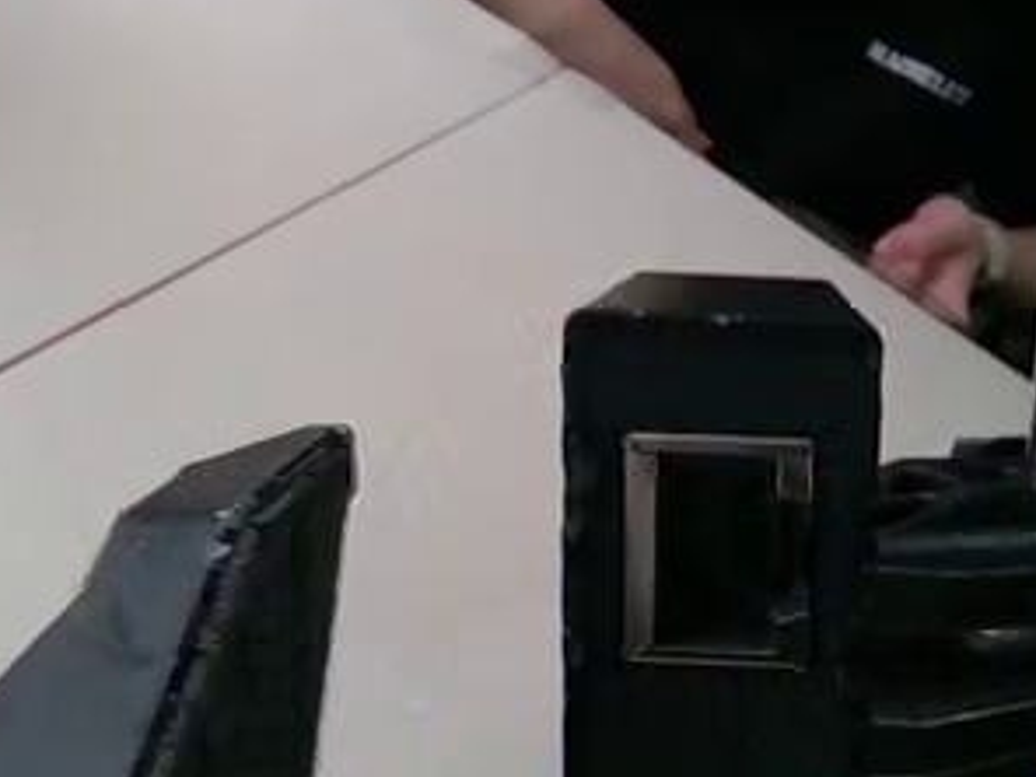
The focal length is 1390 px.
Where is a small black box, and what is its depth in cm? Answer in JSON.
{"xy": [722, 397], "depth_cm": 10.2}
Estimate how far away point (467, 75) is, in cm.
57.1
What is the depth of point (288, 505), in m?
0.093
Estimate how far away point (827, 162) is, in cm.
88.3
